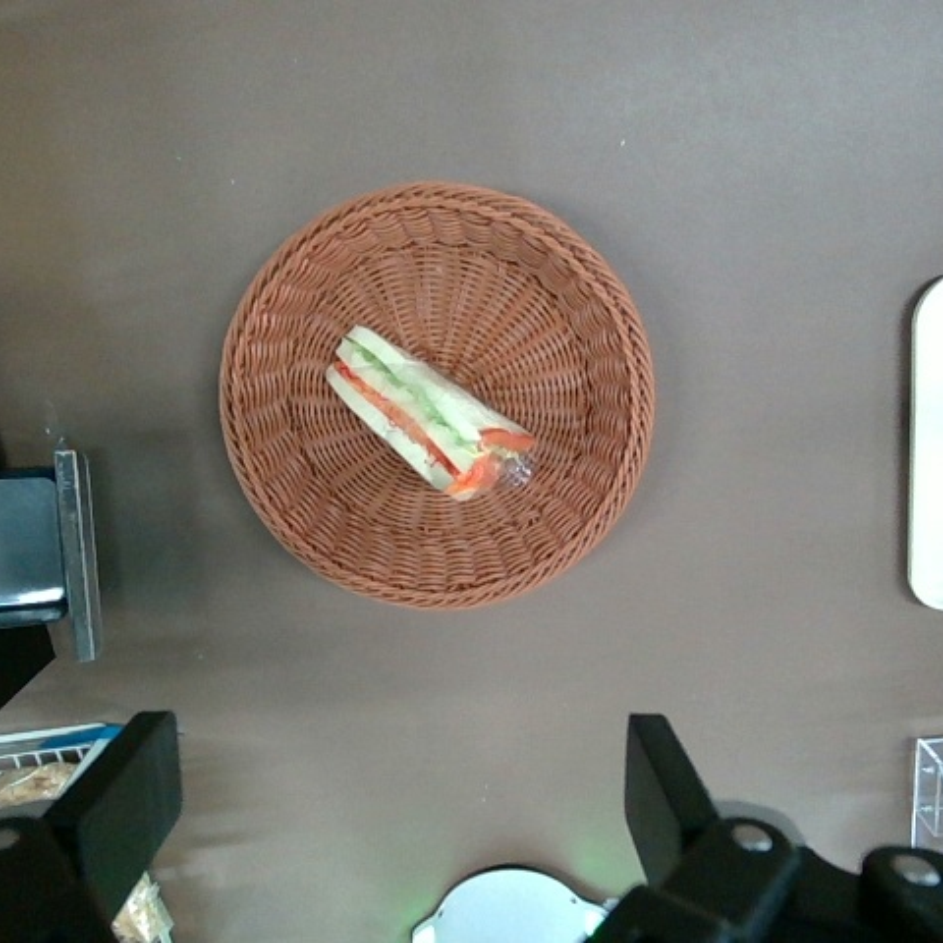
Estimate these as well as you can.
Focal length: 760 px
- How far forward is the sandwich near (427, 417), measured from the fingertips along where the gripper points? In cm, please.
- roughly 31.4 centimetres
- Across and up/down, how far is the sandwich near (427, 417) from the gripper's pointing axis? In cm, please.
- 0.9 centimetres to the left; 4.0 centimetres up
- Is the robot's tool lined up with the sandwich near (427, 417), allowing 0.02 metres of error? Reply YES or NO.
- NO
